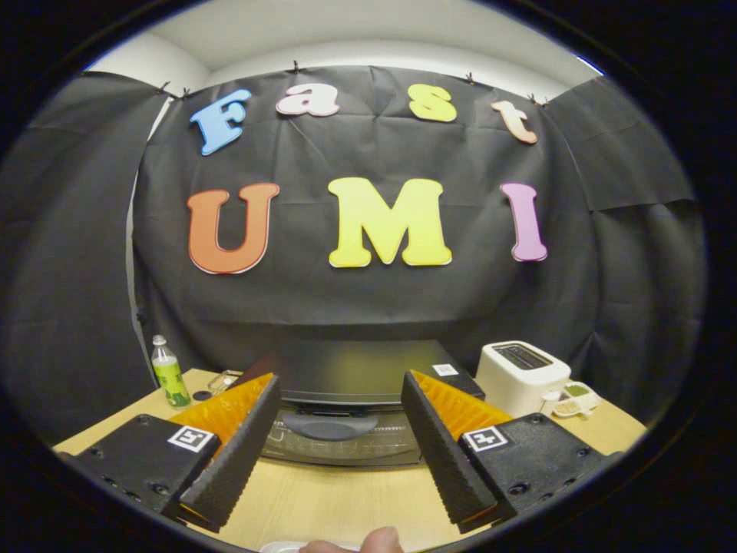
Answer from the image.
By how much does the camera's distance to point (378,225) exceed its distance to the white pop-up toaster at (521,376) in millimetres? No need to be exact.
369 mm
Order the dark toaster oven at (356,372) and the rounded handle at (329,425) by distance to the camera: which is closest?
the rounded handle
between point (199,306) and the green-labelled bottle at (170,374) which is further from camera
point (199,306)
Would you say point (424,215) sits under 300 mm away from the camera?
no
